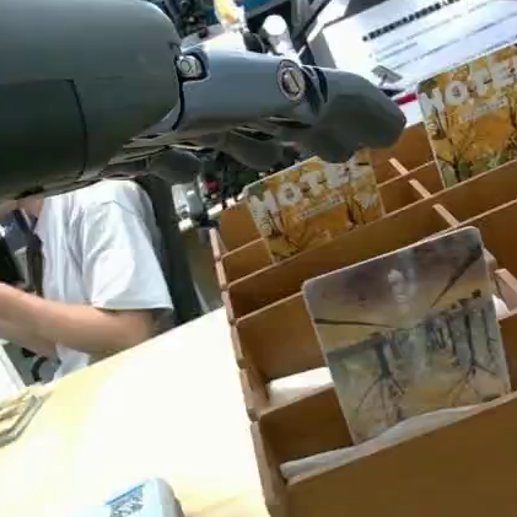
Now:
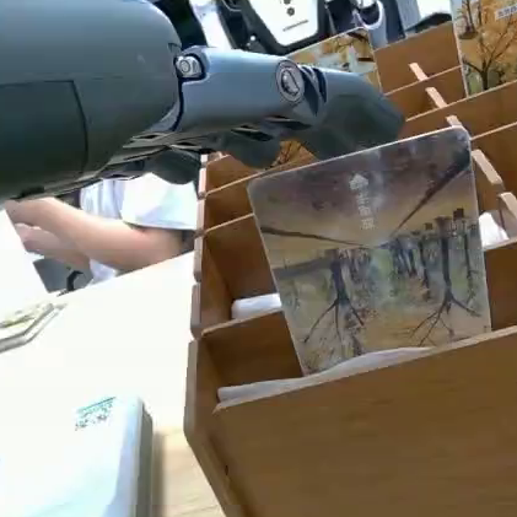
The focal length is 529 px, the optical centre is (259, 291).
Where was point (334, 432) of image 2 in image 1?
[397, 492]
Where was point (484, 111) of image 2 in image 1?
[463, 199]
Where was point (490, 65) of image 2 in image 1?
[460, 159]
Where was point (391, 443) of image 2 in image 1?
[446, 496]
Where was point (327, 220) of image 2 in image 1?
[370, 309]
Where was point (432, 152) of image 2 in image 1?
[452, 248]
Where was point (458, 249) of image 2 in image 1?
[478, 323]
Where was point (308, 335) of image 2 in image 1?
[358, 408]
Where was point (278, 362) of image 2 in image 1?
[329, 435]
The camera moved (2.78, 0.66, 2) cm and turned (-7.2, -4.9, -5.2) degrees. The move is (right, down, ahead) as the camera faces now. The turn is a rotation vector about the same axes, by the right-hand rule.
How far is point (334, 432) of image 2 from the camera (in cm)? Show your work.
Same point in image 1: (397, 492)
Lens distortion: small
Without the rotation = (397, 492) rotated by (7.2, 4.9, 5.2) degrees = (424, 436)
Parallax in x = 424 - 334 = 90 px
Pixels from centre = 424 - 259 = 165 px
Depth = (focal length × move right - pixels from centre × move ahead) / parallax = (529 × 2.78 - 165 × 2) / 90 = (1470.62 - 330) / 90 = 1140.62 / 90 = 12.7 cm
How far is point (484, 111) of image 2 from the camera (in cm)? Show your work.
Same point in image 1: (463, 199)
Lens distortion: small
Without the rotation = (463, 199) rotated by (7.2, 4.9, 5.2) degrees = (535, 146)
Parallax in x = 535 - 484 = 51 px
Pixels from centre = 535 - 259 = 276 px
Depth = (focal length × move right - pixels from centre × move ahead) / parallax = (529 × 2.78 - 276 × 2) / 51 = (1470.62 - 552) / 51 = 918.62 / 51 = 18.0 cm
